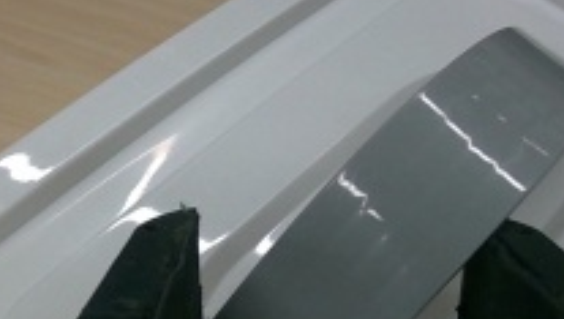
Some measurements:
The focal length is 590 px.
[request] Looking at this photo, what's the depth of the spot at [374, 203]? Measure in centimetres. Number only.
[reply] 9.1
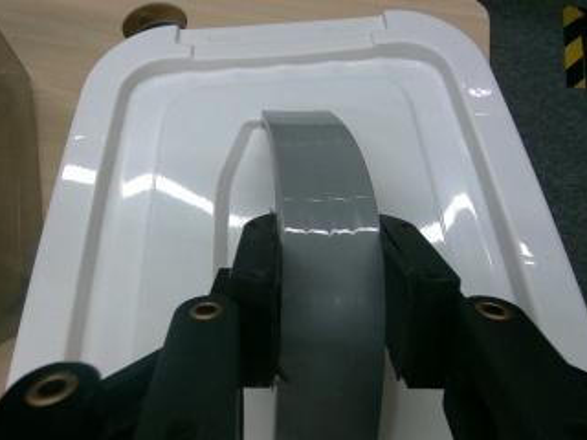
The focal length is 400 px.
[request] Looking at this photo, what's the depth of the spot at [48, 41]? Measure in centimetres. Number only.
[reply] 29.5
